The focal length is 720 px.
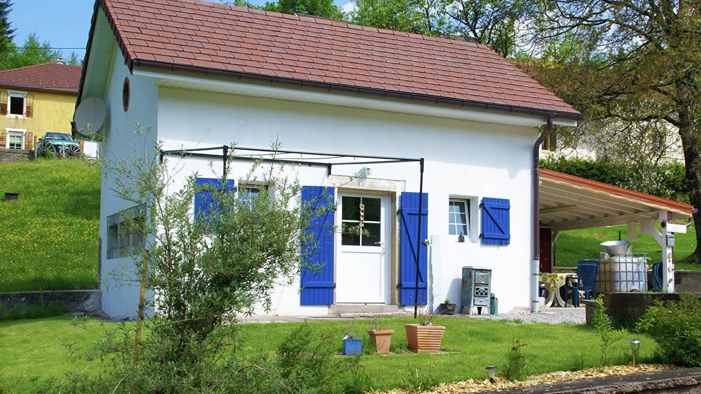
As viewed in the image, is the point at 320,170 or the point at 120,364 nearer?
the point at 120,364

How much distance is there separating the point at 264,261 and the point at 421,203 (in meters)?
7.30

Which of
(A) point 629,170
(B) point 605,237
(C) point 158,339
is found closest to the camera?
(C) point 158,339

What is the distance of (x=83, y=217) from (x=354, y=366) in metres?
18.5

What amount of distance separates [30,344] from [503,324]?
5.97 meters

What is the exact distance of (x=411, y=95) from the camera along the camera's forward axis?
37.2 ft

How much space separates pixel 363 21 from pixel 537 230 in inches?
953

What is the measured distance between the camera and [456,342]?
8328 mm

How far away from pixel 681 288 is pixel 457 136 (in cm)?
781

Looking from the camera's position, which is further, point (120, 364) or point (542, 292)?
point (542, 292)

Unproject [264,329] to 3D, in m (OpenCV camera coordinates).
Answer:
(-1.02, 1.58, 8.60)

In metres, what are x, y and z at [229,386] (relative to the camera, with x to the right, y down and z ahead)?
(-0.76, 1.18, 4.51)

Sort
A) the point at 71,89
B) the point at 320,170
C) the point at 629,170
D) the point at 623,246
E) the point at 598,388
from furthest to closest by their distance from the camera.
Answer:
the point at 71,89
the point at 629,170
the point at 623,246
the point at 320,170
the point at 598,388

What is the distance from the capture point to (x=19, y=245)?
18141 mm

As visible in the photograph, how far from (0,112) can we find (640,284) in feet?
135

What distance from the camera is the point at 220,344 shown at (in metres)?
4.75

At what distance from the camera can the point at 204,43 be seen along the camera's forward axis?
440 inches

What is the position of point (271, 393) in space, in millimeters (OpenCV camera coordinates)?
(-512, 1273, 4672)

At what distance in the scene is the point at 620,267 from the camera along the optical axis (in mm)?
14031

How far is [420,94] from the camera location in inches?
451

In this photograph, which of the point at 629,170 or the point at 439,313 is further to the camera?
the point at 629,170

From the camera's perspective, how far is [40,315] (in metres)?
11.5

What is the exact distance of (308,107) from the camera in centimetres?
1123
